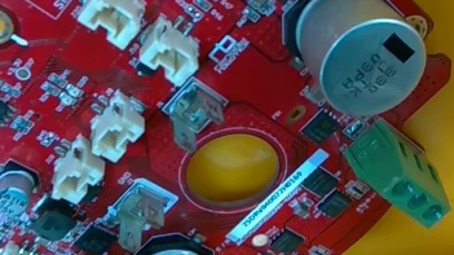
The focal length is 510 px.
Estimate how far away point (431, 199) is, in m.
0.094
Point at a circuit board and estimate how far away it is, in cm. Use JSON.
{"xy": [48, 82], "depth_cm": 8.3}
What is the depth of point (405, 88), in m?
0.075
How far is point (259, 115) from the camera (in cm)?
9.4
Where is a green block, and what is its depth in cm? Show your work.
Pixel: (397, 171)
Edges: (360, 138), (445, 213)
Apparent span = sqrt((445 - 360)^2 + (213 - 138)^2) = 113 px
True span: about 2.1 cm
Distance = focal length * true span / apparent span = 510 * 2.1 / 113 = 9.5 cm
